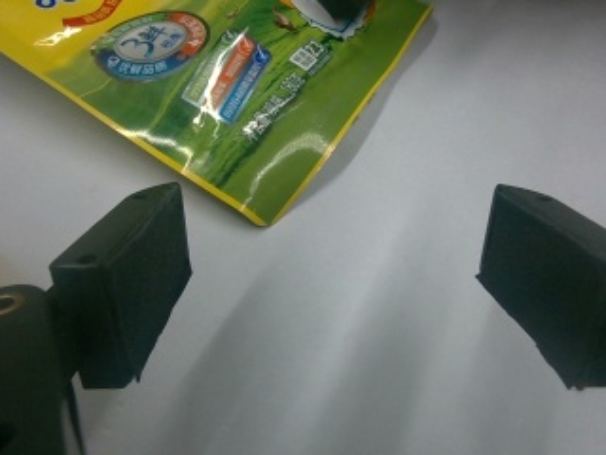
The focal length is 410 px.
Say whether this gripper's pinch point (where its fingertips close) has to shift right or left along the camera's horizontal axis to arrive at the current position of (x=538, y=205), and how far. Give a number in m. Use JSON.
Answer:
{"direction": "right", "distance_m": 0.043}

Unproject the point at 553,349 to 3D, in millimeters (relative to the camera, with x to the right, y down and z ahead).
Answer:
(48, 24, 78)

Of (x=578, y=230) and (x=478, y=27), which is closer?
(x=578, y=230)

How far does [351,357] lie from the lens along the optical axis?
113 millimetres

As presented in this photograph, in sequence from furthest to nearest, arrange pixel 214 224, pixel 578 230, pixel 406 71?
1. pixel 406 71
2. pixel 214 224
3. pixel 578 230

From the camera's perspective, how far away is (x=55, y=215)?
5.12 inches

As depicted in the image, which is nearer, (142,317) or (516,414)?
(142,317)

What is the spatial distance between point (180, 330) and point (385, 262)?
0.211 ft

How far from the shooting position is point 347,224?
136mm

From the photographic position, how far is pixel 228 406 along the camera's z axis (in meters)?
0.10

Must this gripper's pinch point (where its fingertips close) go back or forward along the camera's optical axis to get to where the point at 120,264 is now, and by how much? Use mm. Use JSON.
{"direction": "back", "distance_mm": 37}

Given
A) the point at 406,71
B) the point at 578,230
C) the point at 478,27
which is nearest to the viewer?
the point at 578,230

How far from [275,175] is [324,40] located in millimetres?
58

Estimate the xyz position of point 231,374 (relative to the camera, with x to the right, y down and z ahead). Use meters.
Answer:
(-0.019, 0.039, 0.109)

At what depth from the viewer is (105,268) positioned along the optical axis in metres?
0.07

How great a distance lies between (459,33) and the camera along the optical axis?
199mm

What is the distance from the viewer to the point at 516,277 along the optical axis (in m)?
0.09

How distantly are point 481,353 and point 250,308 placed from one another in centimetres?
6.7

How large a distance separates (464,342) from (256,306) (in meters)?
0.06

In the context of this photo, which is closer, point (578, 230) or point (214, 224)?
point (578, 230)

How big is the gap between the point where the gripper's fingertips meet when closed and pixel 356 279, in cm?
2.9

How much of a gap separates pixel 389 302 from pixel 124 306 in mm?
77

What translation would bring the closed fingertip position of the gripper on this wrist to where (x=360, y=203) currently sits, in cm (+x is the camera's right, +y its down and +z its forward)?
(1.3, -0.4, 3.3)

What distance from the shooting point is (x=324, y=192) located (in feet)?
0.47

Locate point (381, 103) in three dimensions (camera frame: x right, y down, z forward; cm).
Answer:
(3.2, -5.1, 16.9)

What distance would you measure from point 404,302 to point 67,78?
13.6 centimetres

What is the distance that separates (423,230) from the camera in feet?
0.45
